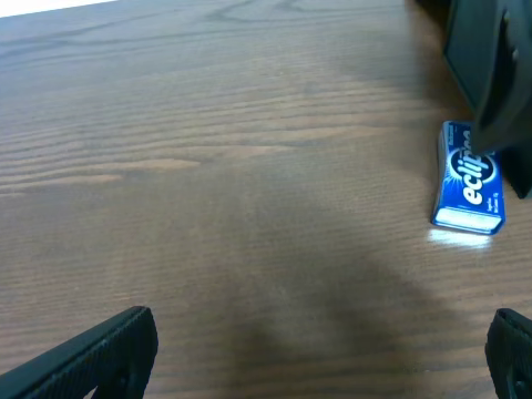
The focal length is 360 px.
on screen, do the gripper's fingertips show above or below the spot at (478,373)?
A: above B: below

A

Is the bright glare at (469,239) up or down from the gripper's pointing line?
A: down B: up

A

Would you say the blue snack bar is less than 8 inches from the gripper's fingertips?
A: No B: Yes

B

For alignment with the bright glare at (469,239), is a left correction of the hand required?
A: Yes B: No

B

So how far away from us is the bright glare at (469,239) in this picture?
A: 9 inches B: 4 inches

A

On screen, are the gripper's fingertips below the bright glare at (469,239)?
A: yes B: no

A

